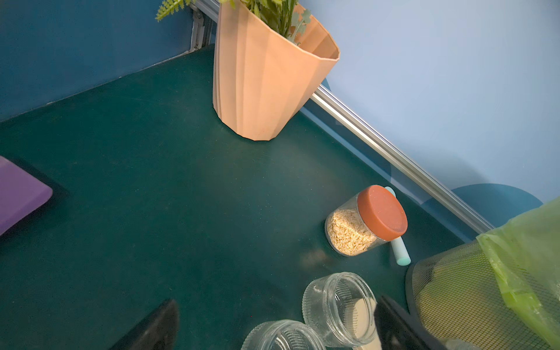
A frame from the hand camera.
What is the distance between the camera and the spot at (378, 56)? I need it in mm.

408mm.

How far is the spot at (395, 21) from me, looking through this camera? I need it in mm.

365mm.

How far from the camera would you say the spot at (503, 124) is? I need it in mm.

408mm.

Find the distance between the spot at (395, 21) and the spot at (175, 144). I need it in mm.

446mm.

